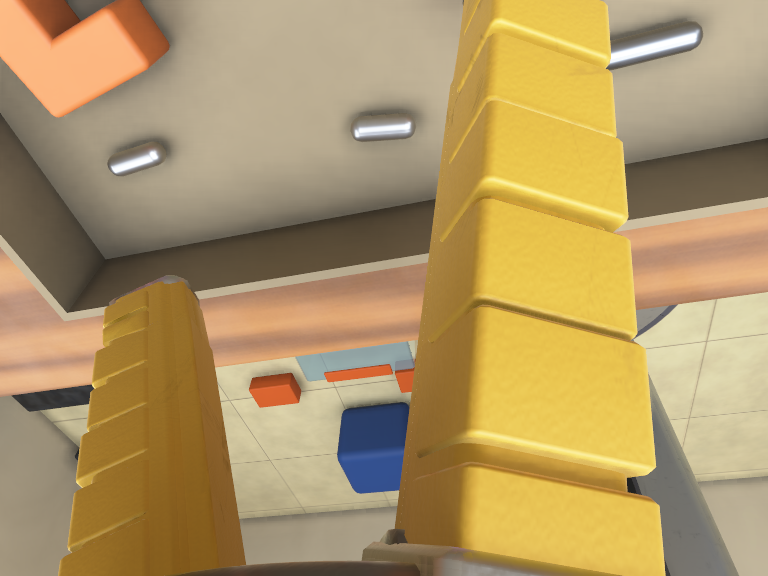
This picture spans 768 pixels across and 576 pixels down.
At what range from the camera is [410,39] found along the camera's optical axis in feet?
0.720

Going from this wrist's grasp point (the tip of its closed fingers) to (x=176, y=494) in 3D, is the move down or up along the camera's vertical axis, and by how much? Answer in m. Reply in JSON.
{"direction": "down", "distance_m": 0.045}

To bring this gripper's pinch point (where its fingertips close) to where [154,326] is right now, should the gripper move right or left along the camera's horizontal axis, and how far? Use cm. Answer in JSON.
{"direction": "left", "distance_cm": 6.0}

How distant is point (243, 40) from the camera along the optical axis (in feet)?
0.728

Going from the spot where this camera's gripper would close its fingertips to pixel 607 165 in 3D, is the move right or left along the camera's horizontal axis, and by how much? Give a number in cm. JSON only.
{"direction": "right", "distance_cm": 2.1}

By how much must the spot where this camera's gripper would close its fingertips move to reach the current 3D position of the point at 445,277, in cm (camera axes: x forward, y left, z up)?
(-8.3, -0.3, -0.8)

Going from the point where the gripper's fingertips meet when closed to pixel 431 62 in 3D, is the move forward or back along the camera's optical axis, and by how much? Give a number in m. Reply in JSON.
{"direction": "forward", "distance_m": 0.084}

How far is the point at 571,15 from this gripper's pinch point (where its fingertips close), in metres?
0.079

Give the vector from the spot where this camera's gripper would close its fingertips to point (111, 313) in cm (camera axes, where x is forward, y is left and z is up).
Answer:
(-0.4, 7.5, -1.6)

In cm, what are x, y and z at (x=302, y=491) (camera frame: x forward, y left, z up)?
(201.9, 31.3, -78.3)

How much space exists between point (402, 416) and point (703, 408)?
0.922m

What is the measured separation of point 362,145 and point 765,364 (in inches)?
64.96

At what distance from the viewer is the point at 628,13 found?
210 millimetres

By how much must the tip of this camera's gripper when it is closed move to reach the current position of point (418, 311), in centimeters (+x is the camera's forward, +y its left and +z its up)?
(17.9, -1.7, -2.4)

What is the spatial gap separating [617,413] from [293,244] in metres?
0.234

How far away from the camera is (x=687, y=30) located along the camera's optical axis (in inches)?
8.06

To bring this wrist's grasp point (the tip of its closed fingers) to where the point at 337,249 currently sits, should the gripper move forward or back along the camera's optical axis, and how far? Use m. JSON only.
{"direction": "forward", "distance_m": 0.113}

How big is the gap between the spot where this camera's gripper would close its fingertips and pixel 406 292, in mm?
170

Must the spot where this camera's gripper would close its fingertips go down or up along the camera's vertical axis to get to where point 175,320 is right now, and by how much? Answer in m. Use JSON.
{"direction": "down", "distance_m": 0.018}

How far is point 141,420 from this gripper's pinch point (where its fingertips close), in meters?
0.073
